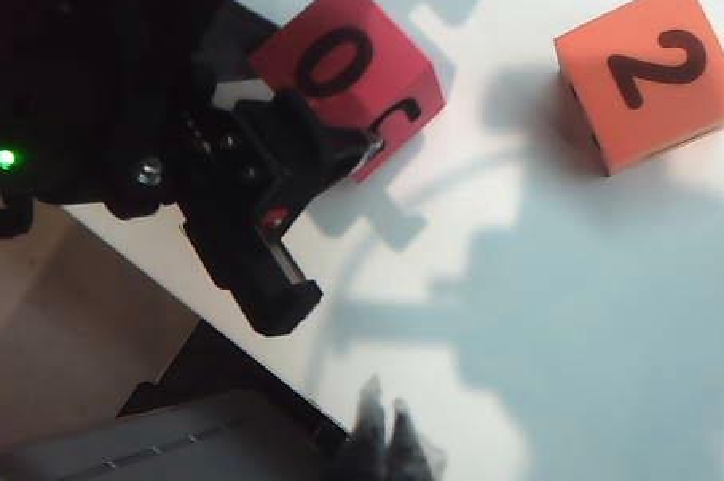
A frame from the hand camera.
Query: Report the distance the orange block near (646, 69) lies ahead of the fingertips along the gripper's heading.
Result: 16.9 centimeters more.
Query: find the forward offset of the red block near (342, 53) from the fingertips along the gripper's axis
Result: 18.8 centimeters.
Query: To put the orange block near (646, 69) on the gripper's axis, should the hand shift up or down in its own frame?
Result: In gripper coordinates, the vertical direction toward the orange block near (646, 69) is down.
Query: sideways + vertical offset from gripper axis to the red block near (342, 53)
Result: In gripper coordinates, pointing the fingers straight at the red block near (342, 53) calls for a shift of 3.8 centimeters to the left and 3.0 centimeters down.
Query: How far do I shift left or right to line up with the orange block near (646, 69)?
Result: 7.2 centimeters to the right to line up with the orange block near (646, 69).
